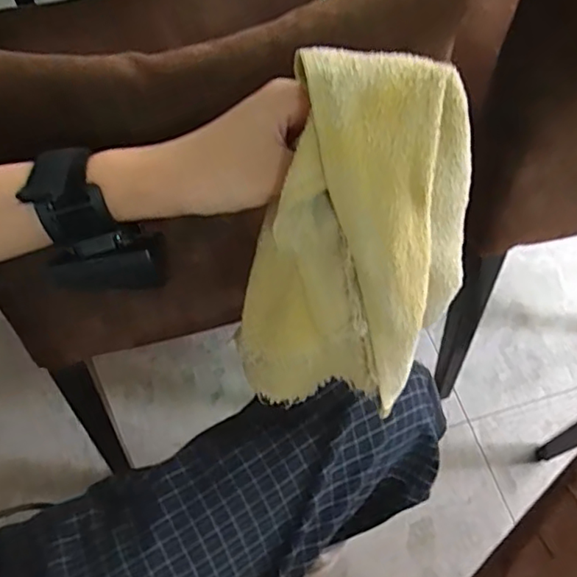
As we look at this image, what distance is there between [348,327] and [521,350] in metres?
0.81

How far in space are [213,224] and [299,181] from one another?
0.826ft

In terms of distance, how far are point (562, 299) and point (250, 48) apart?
0.92 metres

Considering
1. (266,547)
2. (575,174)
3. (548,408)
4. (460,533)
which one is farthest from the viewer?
(548,408)

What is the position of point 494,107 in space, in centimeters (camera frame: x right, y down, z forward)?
(20.7, -18.1, 58.8)

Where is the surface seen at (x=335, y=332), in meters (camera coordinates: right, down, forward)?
(0.028, 0.026, 0.346)

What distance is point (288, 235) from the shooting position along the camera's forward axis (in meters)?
0.30

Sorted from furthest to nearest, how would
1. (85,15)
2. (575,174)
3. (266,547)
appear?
1. (85,15)
2. (575,174)
3. (266,547)

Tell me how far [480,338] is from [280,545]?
0.76 m

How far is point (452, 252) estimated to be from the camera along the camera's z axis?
1.149ft

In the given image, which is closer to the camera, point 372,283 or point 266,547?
point 372,283

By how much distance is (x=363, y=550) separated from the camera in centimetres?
88.2

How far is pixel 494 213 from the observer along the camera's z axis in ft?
2.23

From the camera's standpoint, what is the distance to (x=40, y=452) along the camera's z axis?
0.94 metres

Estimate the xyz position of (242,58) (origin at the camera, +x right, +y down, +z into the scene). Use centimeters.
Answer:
(-3.1, -15.4, 39.4)

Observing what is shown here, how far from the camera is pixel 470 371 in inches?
40.83

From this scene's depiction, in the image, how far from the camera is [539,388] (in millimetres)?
1008

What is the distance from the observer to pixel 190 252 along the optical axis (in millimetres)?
551

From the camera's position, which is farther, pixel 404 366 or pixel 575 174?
pixel 575 174

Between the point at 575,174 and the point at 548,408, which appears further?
the point at 548,408

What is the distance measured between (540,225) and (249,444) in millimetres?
451

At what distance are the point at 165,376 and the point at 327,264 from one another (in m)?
0.73

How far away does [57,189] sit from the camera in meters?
0.30
